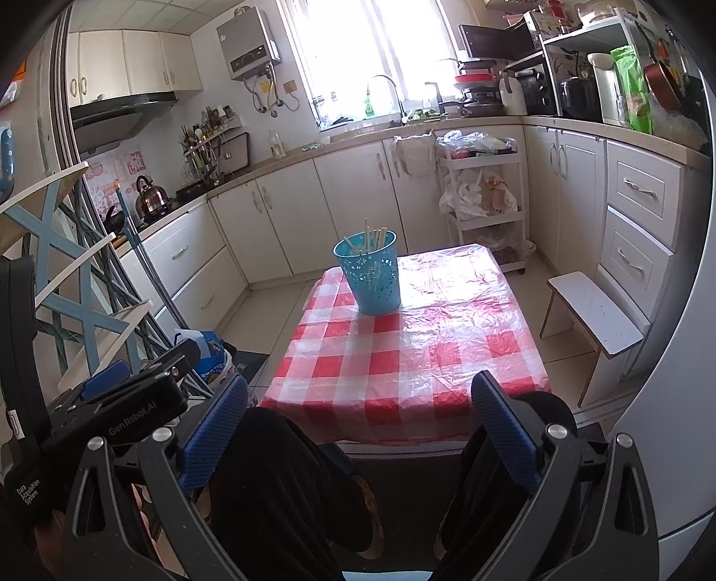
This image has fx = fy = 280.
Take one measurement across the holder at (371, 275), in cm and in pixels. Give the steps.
Physical size ~ 18.9 cm
Edges: (363, 232), (370, 315)
Size in the image = sqrt((370 - 363)**2 + (315 - 232)**2) = 83 px
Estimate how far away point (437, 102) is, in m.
1.35
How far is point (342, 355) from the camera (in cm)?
53.6
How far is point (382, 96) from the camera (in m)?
1.49
